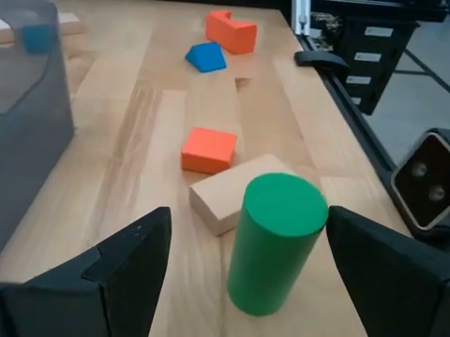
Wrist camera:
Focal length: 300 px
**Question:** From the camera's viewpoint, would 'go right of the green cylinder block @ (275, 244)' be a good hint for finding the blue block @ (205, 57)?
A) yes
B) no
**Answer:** B)

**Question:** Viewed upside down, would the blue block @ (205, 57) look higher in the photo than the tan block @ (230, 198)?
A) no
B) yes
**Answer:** A)

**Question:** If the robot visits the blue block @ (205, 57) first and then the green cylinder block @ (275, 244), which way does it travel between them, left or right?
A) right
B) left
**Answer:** A)

